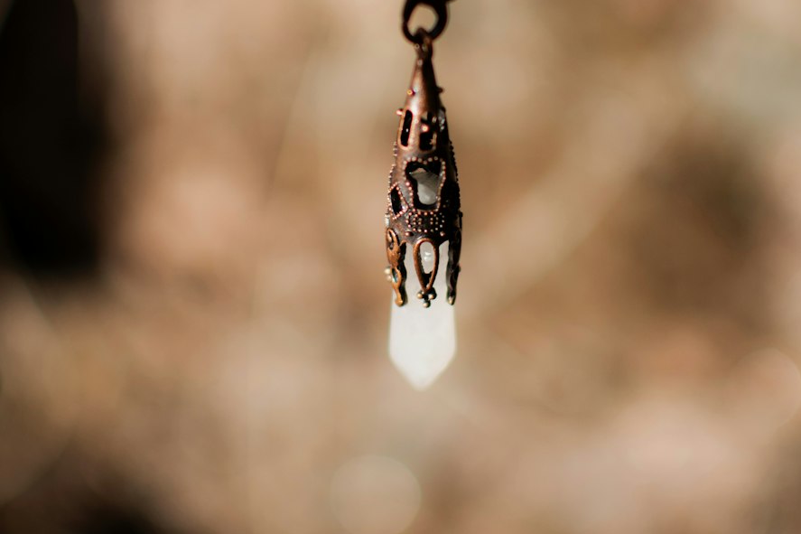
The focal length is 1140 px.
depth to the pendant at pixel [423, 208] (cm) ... 14.0
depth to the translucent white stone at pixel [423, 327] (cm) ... 14.8
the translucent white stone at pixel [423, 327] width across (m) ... 0.008
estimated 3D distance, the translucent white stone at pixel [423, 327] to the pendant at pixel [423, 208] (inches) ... 0.7
